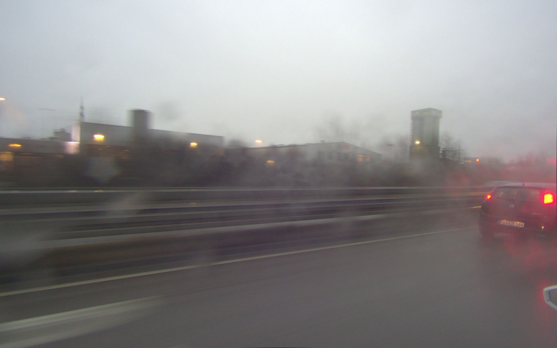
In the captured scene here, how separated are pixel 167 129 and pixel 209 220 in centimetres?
6617

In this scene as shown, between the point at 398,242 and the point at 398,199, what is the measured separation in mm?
3409

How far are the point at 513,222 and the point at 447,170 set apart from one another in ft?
114

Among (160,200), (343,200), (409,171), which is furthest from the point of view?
(409,171)

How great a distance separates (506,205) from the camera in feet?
18.8

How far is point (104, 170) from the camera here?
1703 centimetres

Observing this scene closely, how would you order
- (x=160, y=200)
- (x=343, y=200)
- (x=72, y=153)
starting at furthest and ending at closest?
(x=72, y=153) > (x=343, y=200) > (x=160, y=200)

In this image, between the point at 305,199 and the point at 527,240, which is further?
the point at 305,199

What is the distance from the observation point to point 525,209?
5535 mm

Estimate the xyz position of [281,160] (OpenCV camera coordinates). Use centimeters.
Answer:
(4, -126, 2411)

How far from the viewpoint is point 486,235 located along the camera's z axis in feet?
19.3

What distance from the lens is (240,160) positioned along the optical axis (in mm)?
21517

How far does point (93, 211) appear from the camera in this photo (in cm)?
538

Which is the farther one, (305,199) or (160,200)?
(305,199)

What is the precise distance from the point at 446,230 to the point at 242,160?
16.5 meters

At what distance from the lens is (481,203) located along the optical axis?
6009mm

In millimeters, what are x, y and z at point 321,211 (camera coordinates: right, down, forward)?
(1011, 866, 7180)

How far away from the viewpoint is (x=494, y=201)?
587 cm

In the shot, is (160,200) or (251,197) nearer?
(160,200)

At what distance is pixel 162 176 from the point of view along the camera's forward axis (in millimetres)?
18829

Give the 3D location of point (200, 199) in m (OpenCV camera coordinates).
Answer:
(-1.70, 0.48, 6.05)

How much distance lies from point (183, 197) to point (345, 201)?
177 inches

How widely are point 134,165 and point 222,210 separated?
16638mm
